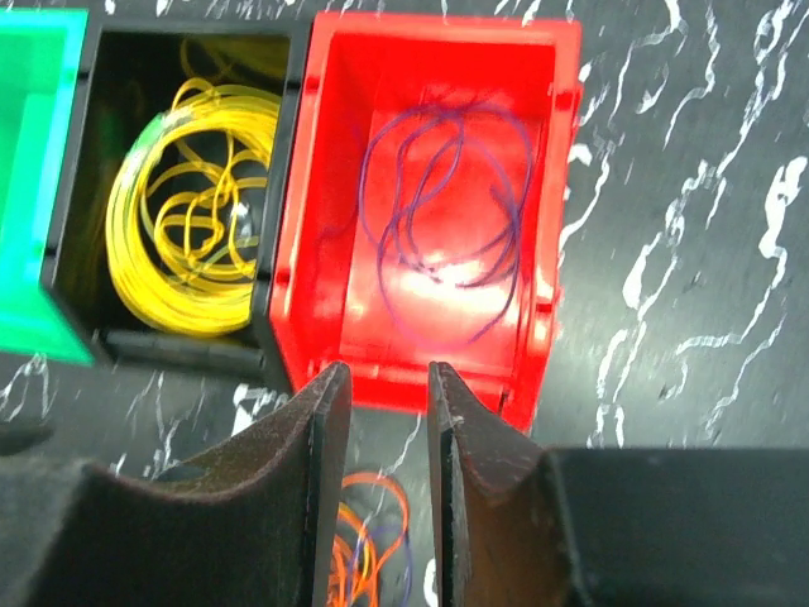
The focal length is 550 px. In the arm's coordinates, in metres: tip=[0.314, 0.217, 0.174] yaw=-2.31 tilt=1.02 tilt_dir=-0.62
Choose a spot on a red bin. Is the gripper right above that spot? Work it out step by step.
Red bin: pixel (312, 190)
Spot straight below the gripper: (452, 377)
Error right in the picture ≈ -0.053 m
Error up in the picture ≈ 0.085 m
Picture right, in the arm's axes = (cos(yaw), sin(yaw)) = (cos(-2.31), sin(-2.31)) = (-0.674, -0.739)
Picture up, in the arm's axes = (-sin(yaw), cos(yaw)) = (0.739, -0.674)
Move = error right × picture right + error up × picture up = -0.053 × (-0.674, -0.739) + 0.085 × (0.739, -0.674) = (0.099, -0.018) m
Goal = tip + move = (0.314, 0.217) + (0.099, -0.018) = (0.413, 0.199) m
Length of the move = √(0.099² + (-0.018)²) = 0.101 m
Lined up (within 0.02 m)? 0.101 ≥ 0.02, so no
